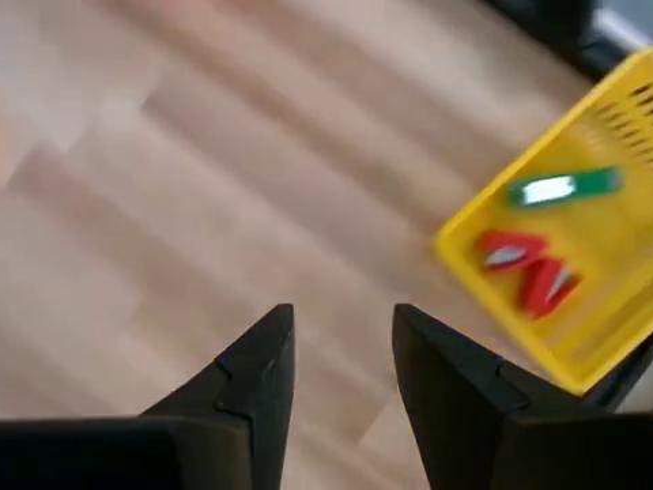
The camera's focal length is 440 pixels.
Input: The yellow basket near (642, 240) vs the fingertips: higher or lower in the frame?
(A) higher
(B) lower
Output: (A)
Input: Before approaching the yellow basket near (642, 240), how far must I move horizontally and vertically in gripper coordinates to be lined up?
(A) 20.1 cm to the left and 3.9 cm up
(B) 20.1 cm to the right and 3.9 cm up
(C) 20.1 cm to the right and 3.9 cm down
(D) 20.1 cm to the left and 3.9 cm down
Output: (C)
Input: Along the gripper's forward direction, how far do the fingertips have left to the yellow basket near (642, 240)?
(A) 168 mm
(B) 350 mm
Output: (A)
